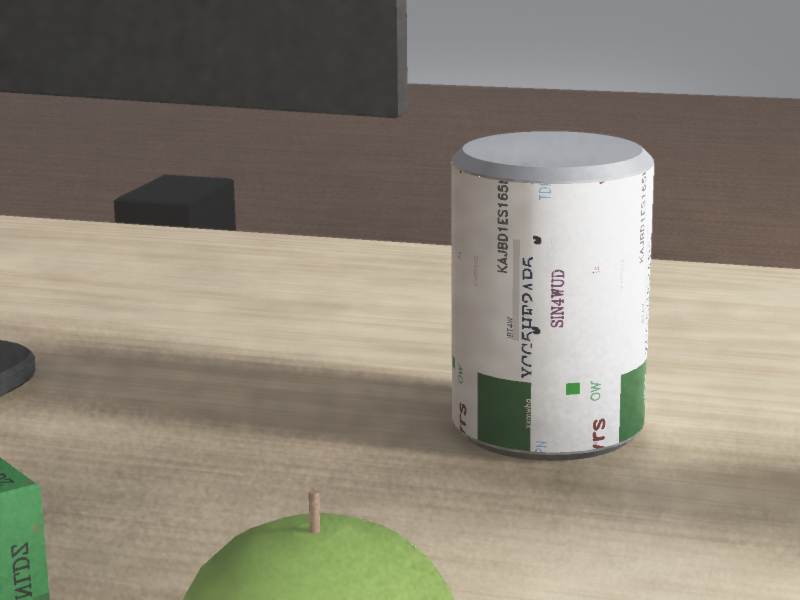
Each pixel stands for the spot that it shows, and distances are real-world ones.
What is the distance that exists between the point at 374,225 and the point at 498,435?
110.96 inches

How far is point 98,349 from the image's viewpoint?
0.733 m

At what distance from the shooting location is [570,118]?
454.6cm

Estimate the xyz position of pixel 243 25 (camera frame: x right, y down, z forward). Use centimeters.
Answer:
(-5.1, -8.9, 53.0)

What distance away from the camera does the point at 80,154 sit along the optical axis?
4.145 meters

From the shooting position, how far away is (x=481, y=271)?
0.590 metres

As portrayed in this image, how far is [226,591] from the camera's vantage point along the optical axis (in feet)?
1.243

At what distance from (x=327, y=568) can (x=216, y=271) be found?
0.490 metres

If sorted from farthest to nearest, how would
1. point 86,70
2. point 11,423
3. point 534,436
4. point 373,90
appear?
1. point 11,423
2. point 534,436
3. point 86,70
4. point 373,90

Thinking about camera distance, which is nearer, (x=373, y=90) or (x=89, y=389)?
(x=373, y=90)

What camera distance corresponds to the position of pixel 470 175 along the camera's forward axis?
23.03 inches

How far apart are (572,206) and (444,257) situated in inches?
12.07

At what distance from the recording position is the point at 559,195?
570mm

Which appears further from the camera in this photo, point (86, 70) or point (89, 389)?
point (89, 389)

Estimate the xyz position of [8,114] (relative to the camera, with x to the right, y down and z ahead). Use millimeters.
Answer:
(-1121, -531, 4699)

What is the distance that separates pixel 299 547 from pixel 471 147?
10.04 inches

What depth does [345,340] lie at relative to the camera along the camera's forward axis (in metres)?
0.742

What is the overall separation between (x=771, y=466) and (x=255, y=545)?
0.268m

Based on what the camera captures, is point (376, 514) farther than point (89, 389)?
No

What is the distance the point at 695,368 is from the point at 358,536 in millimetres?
339

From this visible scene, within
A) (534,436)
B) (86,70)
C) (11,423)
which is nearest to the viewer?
(86,70)

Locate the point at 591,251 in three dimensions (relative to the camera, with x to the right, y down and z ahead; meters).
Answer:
(0.067, -0.017, 0.578)

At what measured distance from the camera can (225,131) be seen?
4.418m
